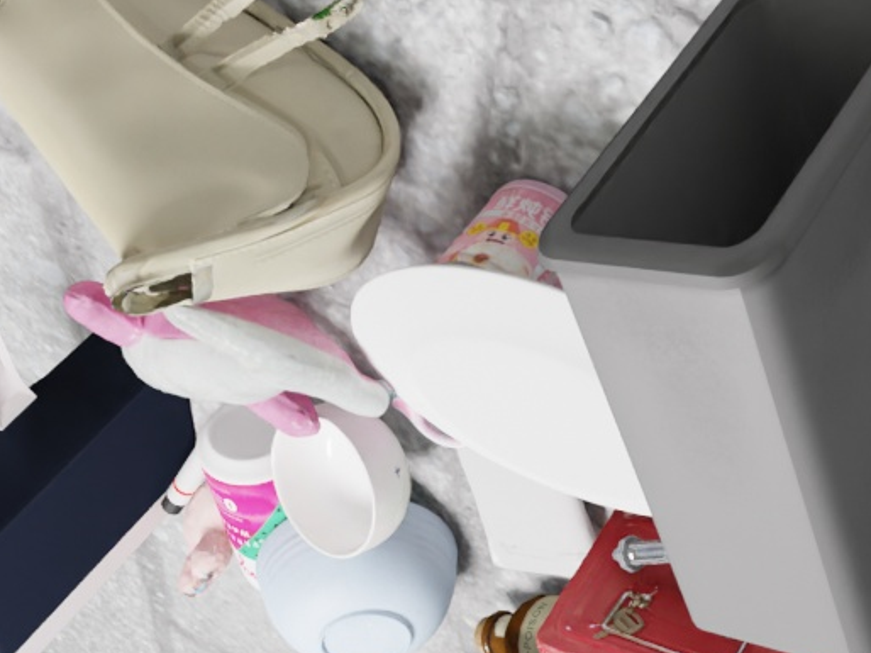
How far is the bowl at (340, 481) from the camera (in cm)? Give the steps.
Endpoints: (336, 406), (336, 558)
Actual span ≈ 10.3 cm
Apparent span = 558 − 406 = 152 px
Focal length ≈ 1550 px
Distance from the camera = focal length × actual span / apparent span = 1550 × 10.3 / 152 = 105.0 cm
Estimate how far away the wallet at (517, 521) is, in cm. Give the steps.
Endpoints: (462, 472), (595, 534)
Actual span ≈ 9.5 cm
Apparent span = √((595 − 462)² + (534 − 472)²) = 147 px
Distance from the camera = focal length × actual span / apparent span = 1550 × 9.5 / 147 = 100.2 cm
